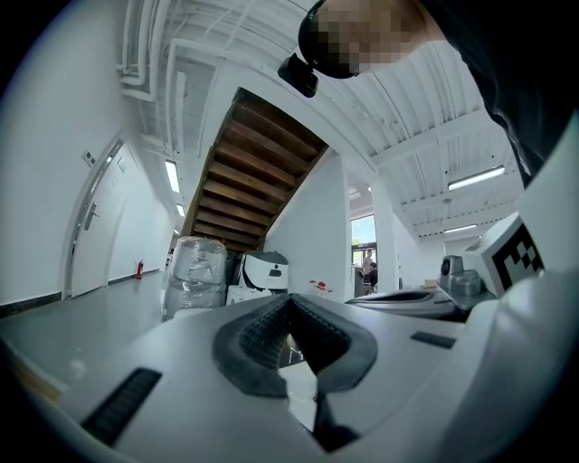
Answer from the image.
pixel (x=291, y=202) camera depth: 2.13 m
distance from camera to pixel (x=221, y=195): 1.73 m
viewer distance to pixel (x=280, y=143): 1.54 m
depth at pixel (x=297, y=269): 1.59 m
camera range to pixel (x=243, y=288): 1.07 m
camera-nearest of pixel (x=193, y=300) and pixel (x=243, y=190): Pixel (x=193, y=300)
point-to-point distance pixel (x=221, y=195)–pixel (x=280, y=143): 1.04 m
